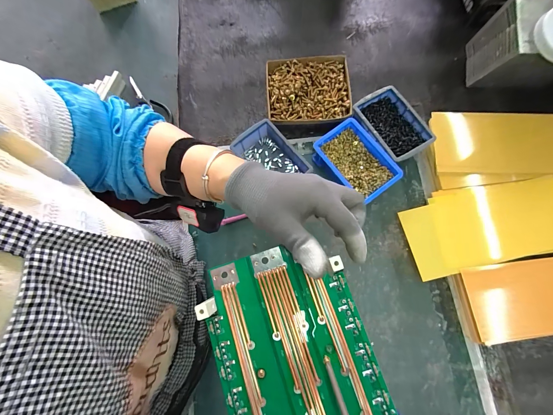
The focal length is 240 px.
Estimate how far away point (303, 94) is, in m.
0.489
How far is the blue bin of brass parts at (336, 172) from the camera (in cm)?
47.0
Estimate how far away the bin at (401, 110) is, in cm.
48.1
